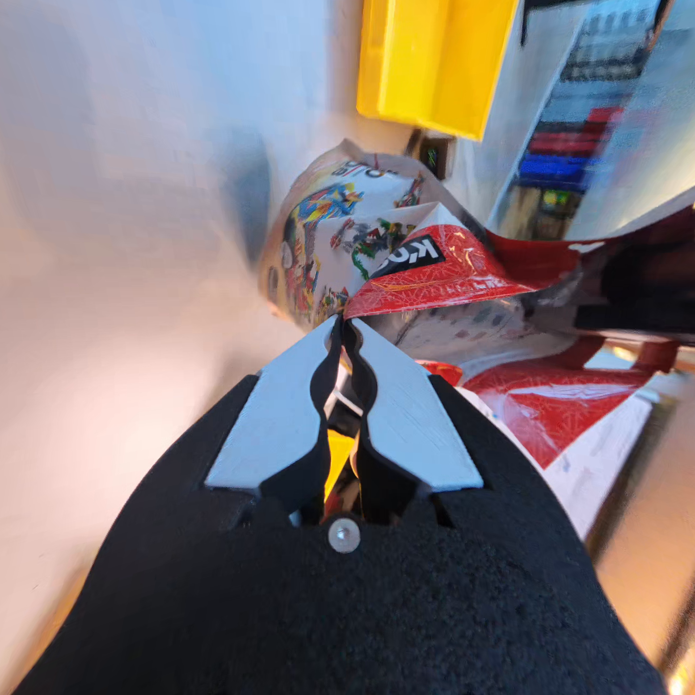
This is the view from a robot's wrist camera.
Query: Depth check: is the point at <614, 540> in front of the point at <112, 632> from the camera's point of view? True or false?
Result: false
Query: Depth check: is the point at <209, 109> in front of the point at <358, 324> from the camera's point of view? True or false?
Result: false
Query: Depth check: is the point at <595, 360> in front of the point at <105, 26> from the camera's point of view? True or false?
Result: false
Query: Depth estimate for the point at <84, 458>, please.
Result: 0.296m
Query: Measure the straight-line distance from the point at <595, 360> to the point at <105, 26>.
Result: 0.514m
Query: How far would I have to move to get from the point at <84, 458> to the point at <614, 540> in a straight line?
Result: 4.281m
